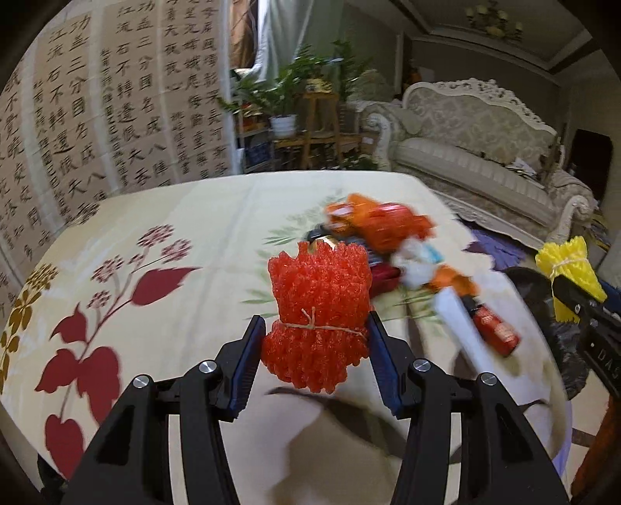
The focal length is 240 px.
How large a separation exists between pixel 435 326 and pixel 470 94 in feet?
7.983

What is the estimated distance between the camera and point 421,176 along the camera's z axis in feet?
4.947

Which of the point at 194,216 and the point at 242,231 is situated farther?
the point at 194,216

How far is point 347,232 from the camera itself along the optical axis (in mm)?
260

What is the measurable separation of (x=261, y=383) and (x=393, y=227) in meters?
0.167

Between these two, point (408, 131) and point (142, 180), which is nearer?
point (142, 180)

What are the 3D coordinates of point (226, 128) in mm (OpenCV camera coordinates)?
(-439, -665, 1002)

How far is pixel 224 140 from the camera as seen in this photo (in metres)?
1.029

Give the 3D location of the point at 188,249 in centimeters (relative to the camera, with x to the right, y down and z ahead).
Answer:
(-15.1, -1.4, 25.9)

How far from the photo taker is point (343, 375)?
0.093m

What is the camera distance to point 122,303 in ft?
0.624

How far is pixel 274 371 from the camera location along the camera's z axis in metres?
0.100

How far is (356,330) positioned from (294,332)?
2.6 cm

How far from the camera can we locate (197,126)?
87.8 cm

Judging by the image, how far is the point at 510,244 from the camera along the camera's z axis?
129.7 cm

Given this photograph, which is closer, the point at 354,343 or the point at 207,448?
the point at 207,448

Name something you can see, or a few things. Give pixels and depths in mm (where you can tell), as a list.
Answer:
- wall panels [116, 108]
- table [163, 217]: 322 mm
- red can [495, 328]: 152 mm

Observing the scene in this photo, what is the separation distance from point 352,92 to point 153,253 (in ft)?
5.041
